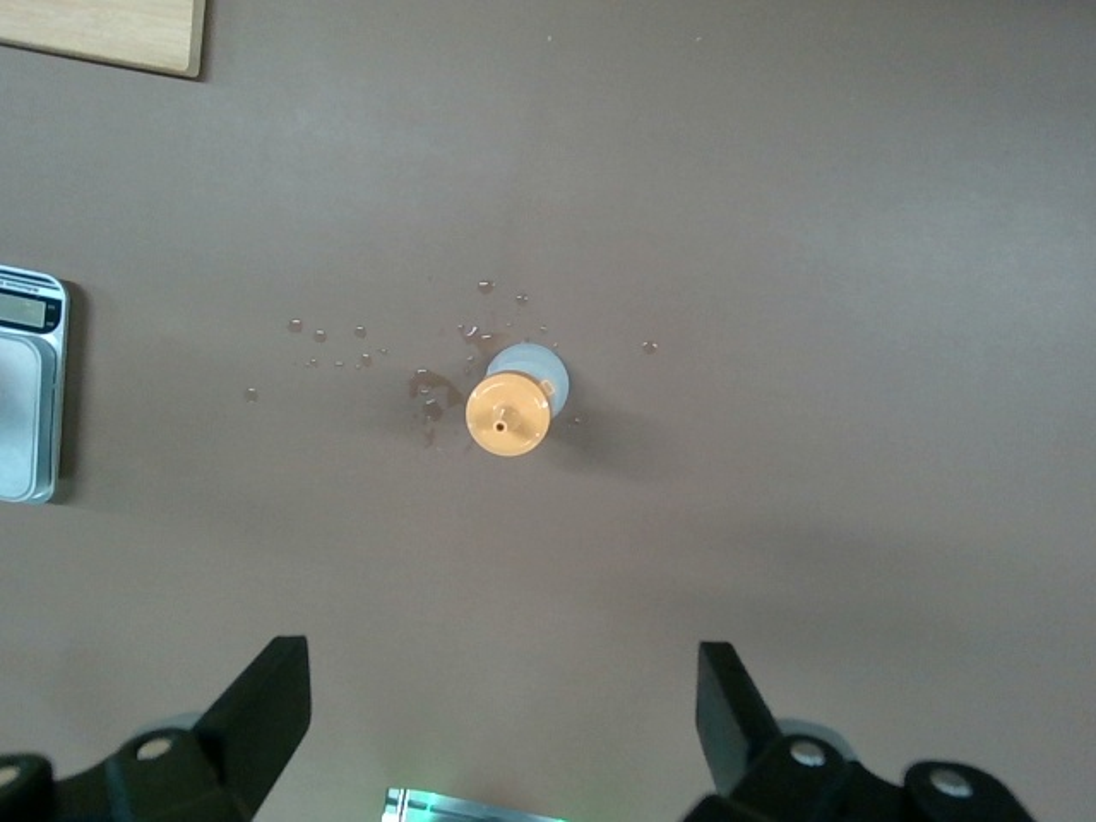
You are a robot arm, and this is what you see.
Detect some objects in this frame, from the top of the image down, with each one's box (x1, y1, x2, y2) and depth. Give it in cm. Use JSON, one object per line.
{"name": "digital kitchen scale", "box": [0, 265, 68, 503], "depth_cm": 55.5}
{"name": "bottle with orange cap", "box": [466, 342, 570, 457], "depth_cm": 40.5}

